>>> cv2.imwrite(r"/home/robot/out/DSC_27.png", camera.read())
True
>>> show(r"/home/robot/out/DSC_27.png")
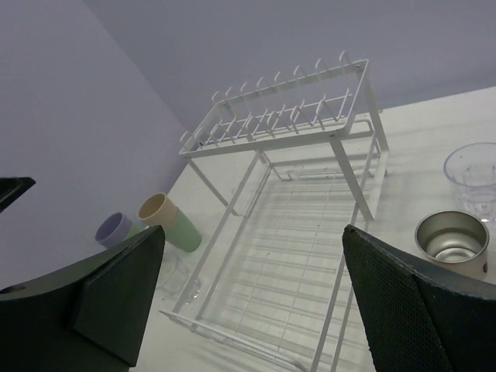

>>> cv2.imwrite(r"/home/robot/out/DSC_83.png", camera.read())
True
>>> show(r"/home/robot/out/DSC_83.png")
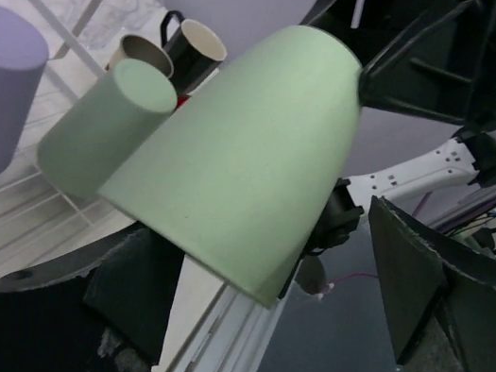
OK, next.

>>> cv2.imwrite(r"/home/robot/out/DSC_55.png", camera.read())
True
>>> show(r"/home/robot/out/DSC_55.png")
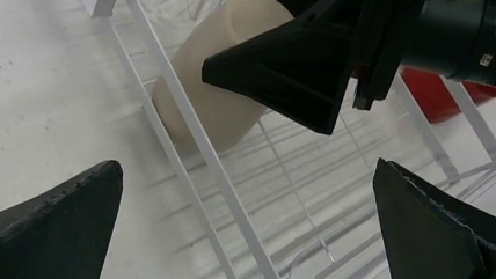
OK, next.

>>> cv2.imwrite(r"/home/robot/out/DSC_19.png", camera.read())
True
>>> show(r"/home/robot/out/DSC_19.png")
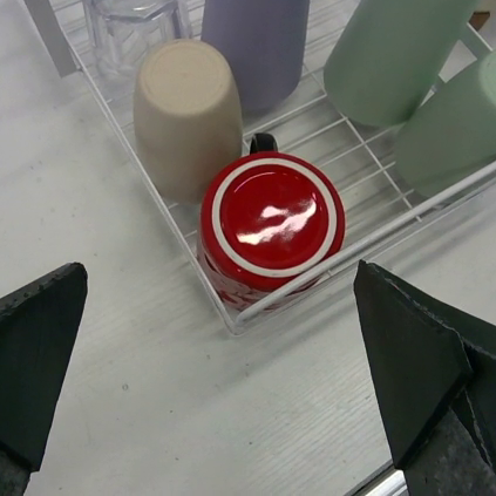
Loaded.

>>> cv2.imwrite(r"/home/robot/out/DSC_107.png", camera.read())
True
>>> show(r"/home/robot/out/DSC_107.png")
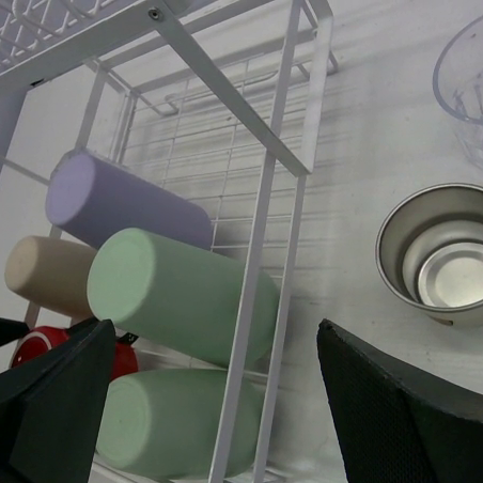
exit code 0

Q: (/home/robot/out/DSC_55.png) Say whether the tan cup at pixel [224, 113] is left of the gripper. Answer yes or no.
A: Yes
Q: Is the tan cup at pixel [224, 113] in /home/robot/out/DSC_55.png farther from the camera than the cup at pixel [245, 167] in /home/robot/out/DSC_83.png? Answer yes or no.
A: Yes
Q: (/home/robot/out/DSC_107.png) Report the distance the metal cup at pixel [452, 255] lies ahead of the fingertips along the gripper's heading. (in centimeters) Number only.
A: 11.7
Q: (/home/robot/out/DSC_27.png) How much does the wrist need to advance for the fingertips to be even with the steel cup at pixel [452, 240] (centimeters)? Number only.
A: 13.3
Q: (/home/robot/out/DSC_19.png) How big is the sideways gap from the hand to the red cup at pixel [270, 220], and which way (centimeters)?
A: right 2.4
